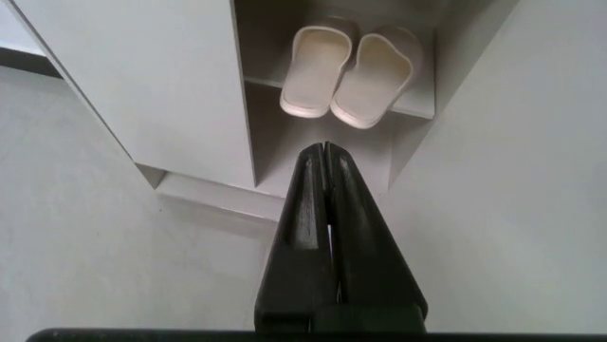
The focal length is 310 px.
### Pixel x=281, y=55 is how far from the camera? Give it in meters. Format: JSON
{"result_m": 0.514}

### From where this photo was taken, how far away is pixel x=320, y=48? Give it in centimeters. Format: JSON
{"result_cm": 49.2}

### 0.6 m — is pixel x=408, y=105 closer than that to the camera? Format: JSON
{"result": true}

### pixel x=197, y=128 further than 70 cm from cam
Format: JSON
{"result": false}

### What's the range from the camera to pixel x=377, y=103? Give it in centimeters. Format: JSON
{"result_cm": 44.3}

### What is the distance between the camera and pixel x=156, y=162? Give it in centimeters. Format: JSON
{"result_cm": 71.7}

